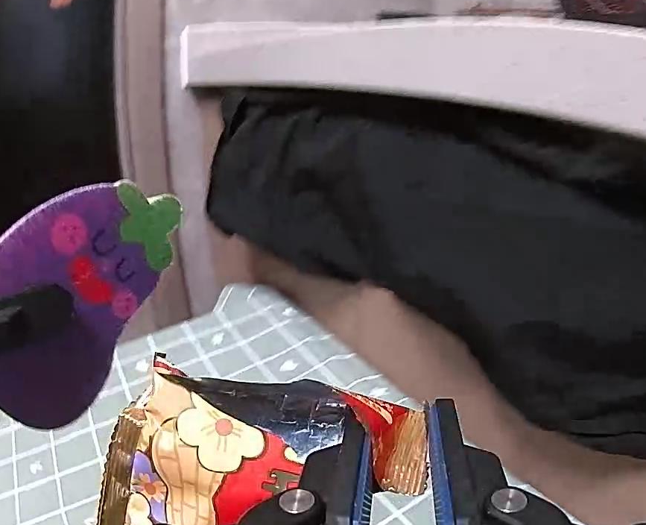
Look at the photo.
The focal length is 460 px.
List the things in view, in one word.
Wrapper, eggplant, gripper, leg, clothing
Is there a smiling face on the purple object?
Yes, it has one.
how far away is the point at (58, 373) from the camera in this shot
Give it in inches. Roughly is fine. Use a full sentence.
The depth at the point at (58, 373) is 6 in.
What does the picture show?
A gripper is at a shiny, colorful wrapper on a grid-patterned surface, with a purple eggplant-shaped object to the left and a person's bare leg and black clothing behind.
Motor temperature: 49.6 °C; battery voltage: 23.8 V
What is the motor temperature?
The motor temperature is 49.6 °C.
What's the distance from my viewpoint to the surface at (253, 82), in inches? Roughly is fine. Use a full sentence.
The depth at the surface at (253, 82) is 21 in.
